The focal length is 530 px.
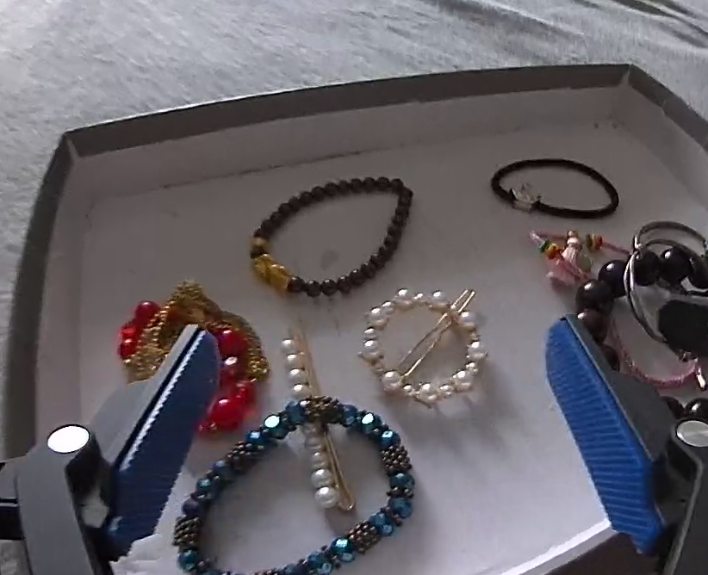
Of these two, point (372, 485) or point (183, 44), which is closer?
point (372, 485)

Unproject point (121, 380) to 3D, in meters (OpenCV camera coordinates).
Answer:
(-0.075, 0.032, 0.159)

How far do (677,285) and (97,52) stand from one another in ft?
1.171

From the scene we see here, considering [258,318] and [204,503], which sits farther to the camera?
[258,318]

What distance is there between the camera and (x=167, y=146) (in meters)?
0.205

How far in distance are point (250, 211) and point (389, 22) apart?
0.210m

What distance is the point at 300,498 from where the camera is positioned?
0.139m

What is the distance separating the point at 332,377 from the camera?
167 millimetres

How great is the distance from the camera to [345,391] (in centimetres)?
16.4

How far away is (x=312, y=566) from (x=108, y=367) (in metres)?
0.090

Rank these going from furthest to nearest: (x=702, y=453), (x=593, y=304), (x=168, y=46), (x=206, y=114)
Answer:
(x=168, y=46), (x=206, y=114), (x=593, y=304), (x=702, y=453)

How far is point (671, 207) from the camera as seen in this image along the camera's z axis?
0.226m

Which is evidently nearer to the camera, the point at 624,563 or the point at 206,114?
the point at 624,563

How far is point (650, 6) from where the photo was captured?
0.396 metres

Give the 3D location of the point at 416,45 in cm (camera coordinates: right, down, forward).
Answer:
(4.0, -15.7, 31.9)

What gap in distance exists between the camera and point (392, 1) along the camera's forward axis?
36.5 cm

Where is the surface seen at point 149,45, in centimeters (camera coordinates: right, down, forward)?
(-13.7, -15.3, 30.4)

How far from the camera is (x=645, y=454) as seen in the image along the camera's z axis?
0.239 ft

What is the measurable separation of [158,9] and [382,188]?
259mm

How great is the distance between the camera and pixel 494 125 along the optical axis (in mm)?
250

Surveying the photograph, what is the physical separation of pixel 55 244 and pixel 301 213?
9.8 centimetres

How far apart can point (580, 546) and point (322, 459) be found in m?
0.073

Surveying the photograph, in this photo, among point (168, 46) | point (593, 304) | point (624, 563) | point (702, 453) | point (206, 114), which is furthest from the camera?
point (168, 46)
